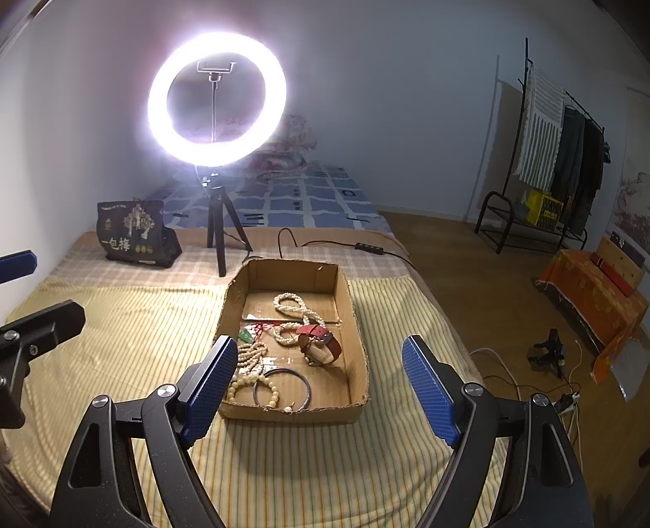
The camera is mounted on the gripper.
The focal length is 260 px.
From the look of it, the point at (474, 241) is 63.5 inches from the camera.
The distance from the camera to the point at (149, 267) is 18.4 inches.
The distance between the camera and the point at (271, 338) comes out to 13.9 inches.
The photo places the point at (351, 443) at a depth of 9.2 inches.
